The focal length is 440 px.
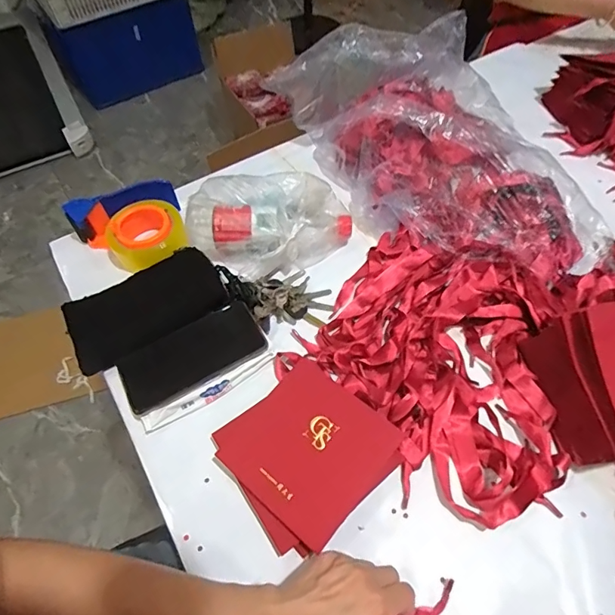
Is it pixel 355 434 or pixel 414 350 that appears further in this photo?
pixel 414 350

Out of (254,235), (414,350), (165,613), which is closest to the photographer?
(165,613)

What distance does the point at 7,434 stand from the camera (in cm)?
135.2

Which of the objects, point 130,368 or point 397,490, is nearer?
point 397,490

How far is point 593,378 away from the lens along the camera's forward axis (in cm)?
41.3

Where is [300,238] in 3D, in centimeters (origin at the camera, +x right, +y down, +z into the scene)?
(-1.0, -9.2, 58.0)

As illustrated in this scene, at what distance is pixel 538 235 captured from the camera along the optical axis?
0.56 m

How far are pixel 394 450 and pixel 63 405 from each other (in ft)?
4.16

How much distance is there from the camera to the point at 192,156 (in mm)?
1896

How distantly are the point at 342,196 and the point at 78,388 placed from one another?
113.5cm

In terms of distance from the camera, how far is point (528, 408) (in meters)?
0.48

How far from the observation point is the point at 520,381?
49.0cm

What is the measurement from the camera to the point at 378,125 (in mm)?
625

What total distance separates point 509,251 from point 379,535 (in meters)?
0.37

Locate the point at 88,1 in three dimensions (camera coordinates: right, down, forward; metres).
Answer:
(-0.856, -1.194, 1.706)

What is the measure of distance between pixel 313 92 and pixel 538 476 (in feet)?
2.05

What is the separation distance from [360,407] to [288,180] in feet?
1.05

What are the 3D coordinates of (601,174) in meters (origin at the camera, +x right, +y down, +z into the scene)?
(0.463, -0.210, 0.690)

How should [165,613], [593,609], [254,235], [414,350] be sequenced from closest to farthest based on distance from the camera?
[165,613]
[593,609]
[414,350]
[254,235]

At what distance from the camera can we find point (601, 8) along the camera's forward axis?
81.1 centimetres

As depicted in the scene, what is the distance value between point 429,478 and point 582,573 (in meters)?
0.15

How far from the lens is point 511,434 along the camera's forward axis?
475mm
